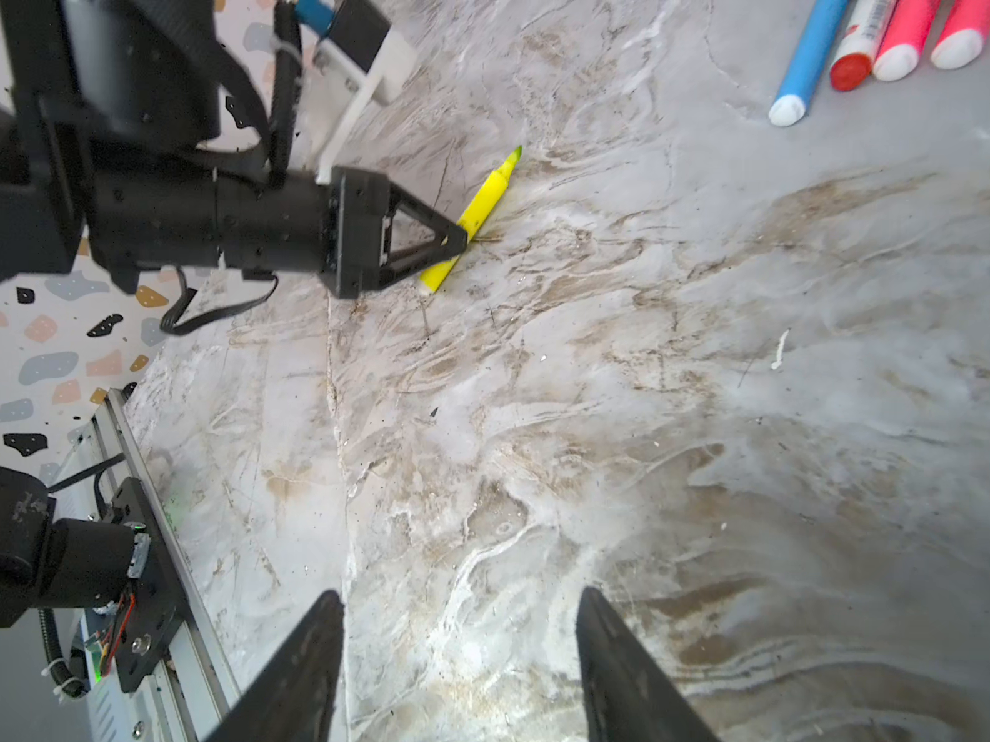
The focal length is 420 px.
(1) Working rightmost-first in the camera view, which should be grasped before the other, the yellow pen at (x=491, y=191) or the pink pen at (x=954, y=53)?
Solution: the pink pen
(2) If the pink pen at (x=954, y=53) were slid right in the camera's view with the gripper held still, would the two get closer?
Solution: no
